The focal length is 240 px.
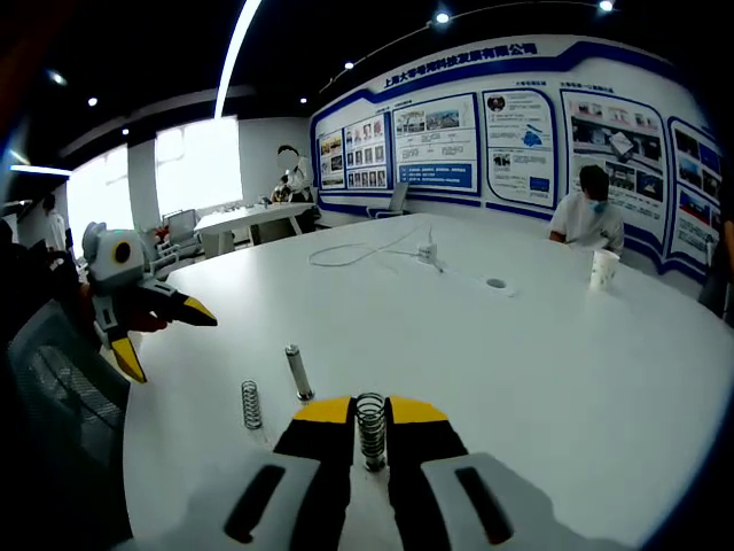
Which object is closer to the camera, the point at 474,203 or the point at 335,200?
the point at 474,203

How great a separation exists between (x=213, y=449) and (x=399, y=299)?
32.2 centimetres

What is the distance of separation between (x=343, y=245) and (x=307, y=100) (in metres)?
4.632

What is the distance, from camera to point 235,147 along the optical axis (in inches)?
136.97

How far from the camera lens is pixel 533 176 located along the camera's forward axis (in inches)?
60.80

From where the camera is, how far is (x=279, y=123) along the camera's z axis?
380.7 centimetres

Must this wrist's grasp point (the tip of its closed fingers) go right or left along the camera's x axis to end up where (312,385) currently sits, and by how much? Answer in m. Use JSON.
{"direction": "left", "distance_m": 0.063}

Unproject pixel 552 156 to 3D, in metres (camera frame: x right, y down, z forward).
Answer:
(1.459, -1.024, 1.335)

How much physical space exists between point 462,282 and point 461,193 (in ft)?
7.024

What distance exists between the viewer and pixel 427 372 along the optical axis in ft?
0.751

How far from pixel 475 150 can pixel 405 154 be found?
3.154ft

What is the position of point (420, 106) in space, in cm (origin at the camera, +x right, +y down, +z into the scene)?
(54.8, -199.5, 214.1)

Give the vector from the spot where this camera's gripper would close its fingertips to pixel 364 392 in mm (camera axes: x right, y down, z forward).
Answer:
(-11, 40, 84)

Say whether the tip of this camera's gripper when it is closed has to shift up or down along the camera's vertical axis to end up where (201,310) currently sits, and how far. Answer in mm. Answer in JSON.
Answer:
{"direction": "up", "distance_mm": 32}

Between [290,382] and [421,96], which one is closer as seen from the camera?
[290,382]

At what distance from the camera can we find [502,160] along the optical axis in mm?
1715

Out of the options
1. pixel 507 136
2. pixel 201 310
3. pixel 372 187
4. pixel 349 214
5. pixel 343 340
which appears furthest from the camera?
pixel 349 214

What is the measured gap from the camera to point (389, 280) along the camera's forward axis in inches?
17.44

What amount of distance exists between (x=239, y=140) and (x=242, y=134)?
133mm

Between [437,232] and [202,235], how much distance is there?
2.579 meters

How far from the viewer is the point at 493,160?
5.864ft

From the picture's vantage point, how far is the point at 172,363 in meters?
0.227

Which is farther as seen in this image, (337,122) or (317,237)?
(337,122)

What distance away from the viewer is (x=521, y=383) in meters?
0.194

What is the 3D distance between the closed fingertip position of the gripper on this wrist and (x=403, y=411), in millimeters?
40

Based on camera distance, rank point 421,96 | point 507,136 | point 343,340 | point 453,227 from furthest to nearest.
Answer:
point 421,96
point 507,136
point 453,227
point 343,340

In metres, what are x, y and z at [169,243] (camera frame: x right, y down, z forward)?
(-2.559, -0.499, 2.221)
